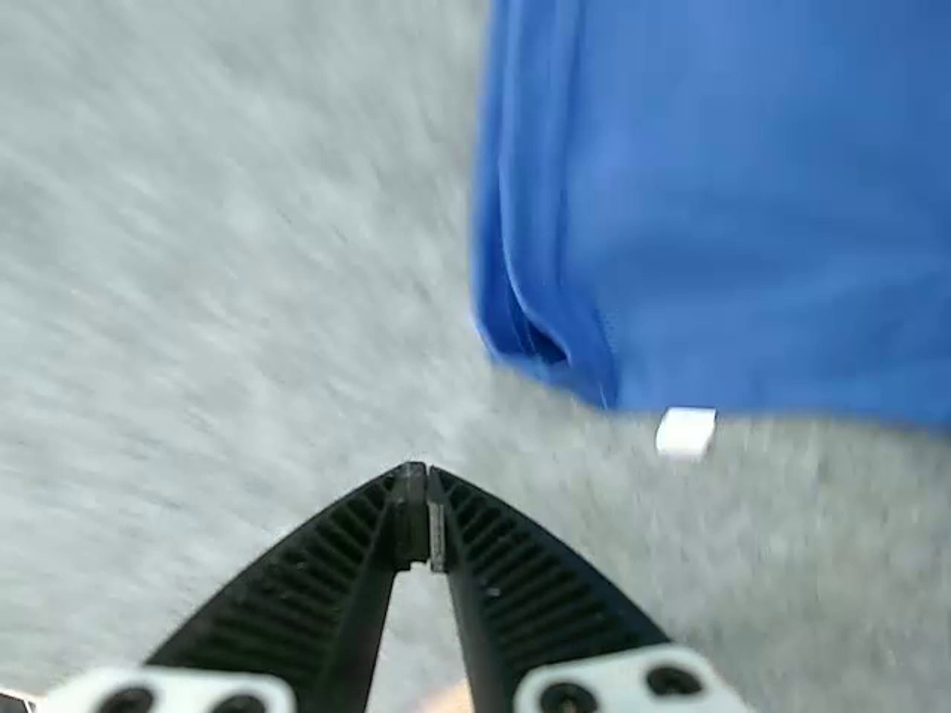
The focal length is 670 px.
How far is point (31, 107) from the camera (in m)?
0.186
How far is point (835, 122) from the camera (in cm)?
18.0
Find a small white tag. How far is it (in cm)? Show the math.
Pixel: (685, 431)
Edge pixels: (656, 429), (713, 435)
Size in pixels = √((713 - 656)² + (435 - 429)²) = 57 px
Actual size ≈ 1.7 cm
Depth = focal length × actual size / size in pixels = 670 × 1.7 / 57 = 20.0 cm
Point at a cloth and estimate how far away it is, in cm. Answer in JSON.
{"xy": [715, 178], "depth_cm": 18.6}
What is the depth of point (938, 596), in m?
0.233
